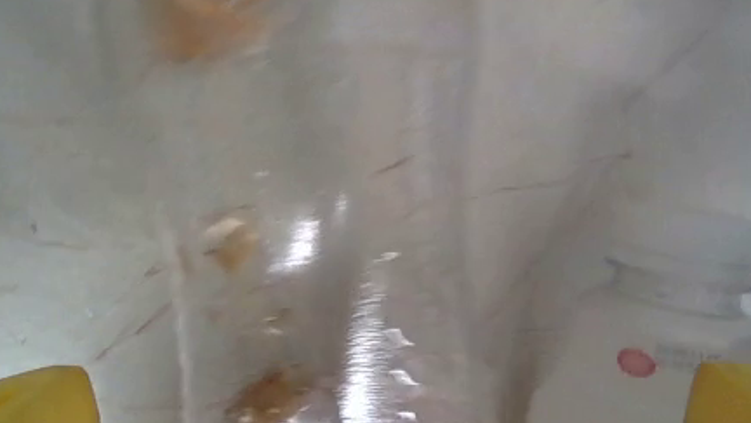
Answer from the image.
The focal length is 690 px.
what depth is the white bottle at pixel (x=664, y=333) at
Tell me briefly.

16.0cm from the camera.

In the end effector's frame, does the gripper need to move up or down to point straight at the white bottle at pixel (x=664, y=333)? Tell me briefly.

You'd move down.

